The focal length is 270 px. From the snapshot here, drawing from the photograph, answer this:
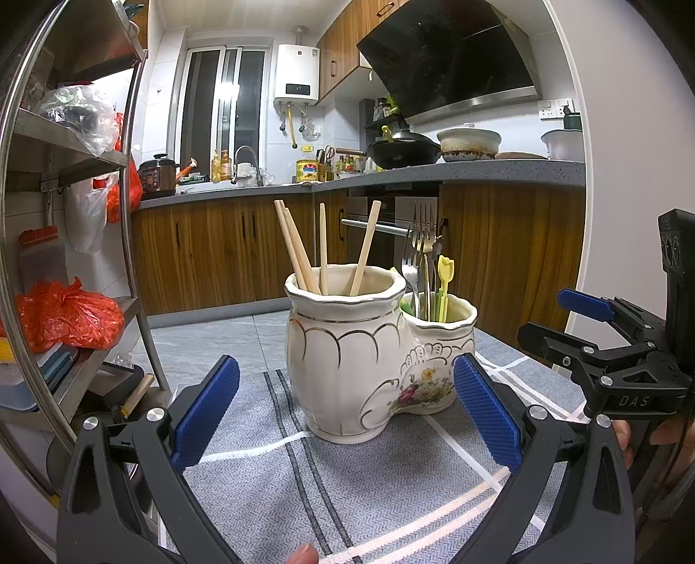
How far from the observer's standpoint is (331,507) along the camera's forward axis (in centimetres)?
13.5

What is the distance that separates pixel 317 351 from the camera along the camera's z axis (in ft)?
0.531

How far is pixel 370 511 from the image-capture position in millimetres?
131

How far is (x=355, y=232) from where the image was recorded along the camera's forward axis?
1129mm

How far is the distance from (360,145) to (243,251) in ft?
3.976

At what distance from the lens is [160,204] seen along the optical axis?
1.189 metres

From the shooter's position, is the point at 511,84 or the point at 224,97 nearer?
the point at 511,84

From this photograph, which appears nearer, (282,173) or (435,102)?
(435,102)

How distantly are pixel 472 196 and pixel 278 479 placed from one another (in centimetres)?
62.3

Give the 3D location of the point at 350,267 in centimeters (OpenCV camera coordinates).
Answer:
(0.5, -1.5, 22.3)

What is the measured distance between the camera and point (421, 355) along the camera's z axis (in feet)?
0.643

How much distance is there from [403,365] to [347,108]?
6.962 feet

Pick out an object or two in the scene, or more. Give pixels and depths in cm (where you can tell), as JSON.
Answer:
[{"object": "steel shelf rack", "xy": [130, 216]}, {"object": "grey counter", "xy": [478, 169], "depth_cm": 48.1}, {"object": "cream double-pot ceramic holder", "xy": [356, 360], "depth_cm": 16.0}, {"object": "grey striped cloth", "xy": [391, 477], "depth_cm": 16.0}]

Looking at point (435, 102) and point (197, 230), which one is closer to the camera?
point (435, 102)

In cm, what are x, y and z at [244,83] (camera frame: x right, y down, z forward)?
(-85.1, -171.5, 168.0)

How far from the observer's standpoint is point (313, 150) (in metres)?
1.840

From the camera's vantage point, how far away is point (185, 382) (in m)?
0.956

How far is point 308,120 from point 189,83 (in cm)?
114.0
